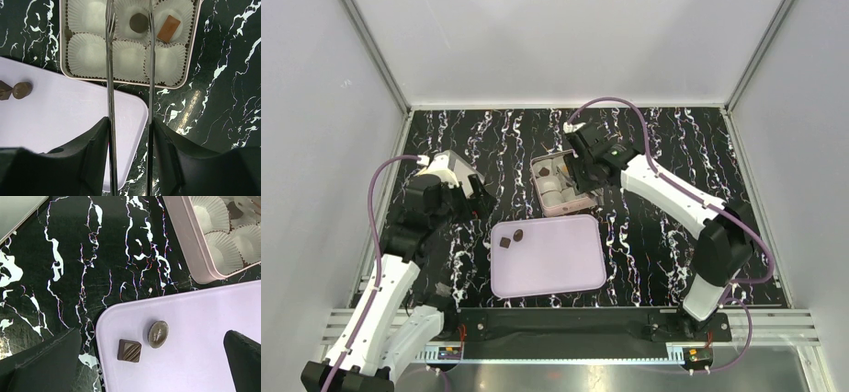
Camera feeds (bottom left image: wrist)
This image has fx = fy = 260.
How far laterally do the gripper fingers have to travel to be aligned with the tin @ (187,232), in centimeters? Right 4.4 centimeters
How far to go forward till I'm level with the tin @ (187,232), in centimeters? 21.8 centimeters
